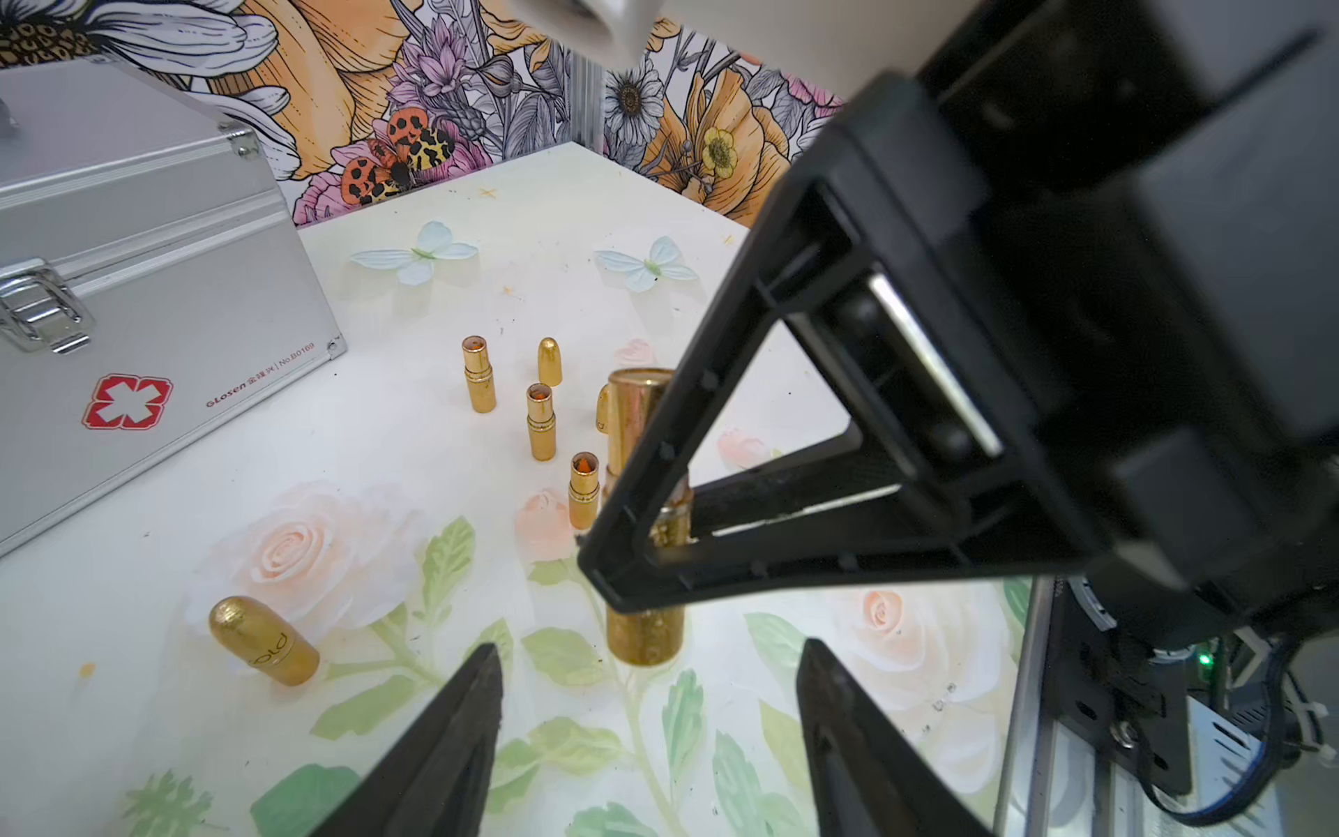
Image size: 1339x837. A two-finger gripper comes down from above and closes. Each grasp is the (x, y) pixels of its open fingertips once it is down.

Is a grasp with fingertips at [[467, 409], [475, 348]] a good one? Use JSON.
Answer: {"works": true}

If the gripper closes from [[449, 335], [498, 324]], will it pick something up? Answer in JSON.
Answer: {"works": false, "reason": "misses"}

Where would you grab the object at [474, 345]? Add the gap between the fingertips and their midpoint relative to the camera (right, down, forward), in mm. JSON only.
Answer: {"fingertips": [[452, 382], [507, 372]], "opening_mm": 40, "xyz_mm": [-133, -19, 358]}

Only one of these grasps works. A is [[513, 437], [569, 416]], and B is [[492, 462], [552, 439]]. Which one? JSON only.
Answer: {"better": "A", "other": "finger_hits_object"}

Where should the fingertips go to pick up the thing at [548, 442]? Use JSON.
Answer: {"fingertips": [[513, 429], [570, 423]]}

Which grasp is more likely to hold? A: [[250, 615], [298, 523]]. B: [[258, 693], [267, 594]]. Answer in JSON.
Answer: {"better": "B", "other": "finger_hits_object"}

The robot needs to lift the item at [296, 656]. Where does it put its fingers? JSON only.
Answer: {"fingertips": [[217, 686], [304, 597]]}

